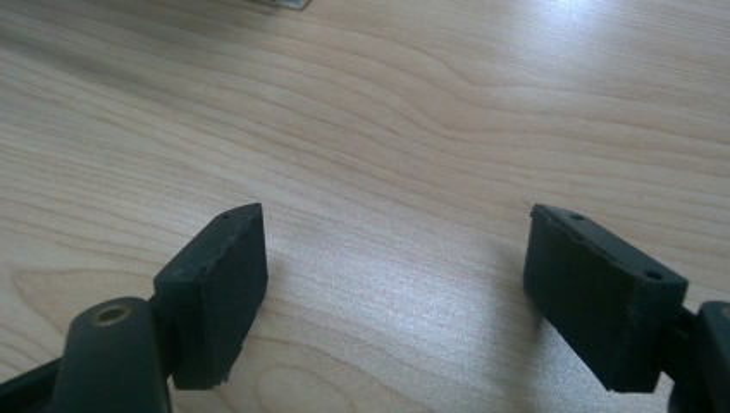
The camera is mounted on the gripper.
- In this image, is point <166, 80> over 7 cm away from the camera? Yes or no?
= Yes
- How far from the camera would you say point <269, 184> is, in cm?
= 12.3
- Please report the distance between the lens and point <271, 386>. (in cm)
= 9.5
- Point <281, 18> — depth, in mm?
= 164
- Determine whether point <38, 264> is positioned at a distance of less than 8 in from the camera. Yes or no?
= Yes
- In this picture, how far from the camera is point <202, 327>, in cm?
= 6.4
